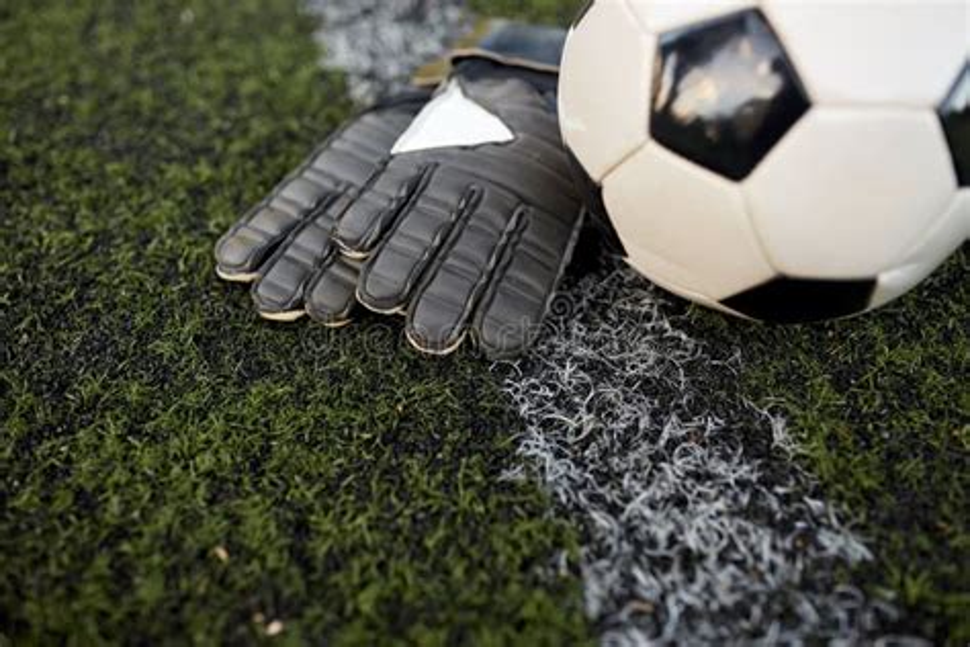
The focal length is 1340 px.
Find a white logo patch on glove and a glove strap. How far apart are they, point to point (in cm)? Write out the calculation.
White logo patch on glove: at (453, 125), depth ≈ 68.4 cm
Glove strap: at (502, 50), depth ≈ 73.3 cm
Gap across the image ≈ 5.5 cm
Depth gap = 73.3 − 68.4 = 4.9 cm
Distance = √(gap across the image² + depth gap²) = √(5.5² + 4.9²) = 7.4 cm
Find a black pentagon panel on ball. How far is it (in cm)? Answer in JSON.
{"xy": [725, 93], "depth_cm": 54.5}
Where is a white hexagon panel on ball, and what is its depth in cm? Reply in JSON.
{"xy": [850, 191], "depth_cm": 54.6}
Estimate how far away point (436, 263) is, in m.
0.630
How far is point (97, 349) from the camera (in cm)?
65.3
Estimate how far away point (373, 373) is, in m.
0.638
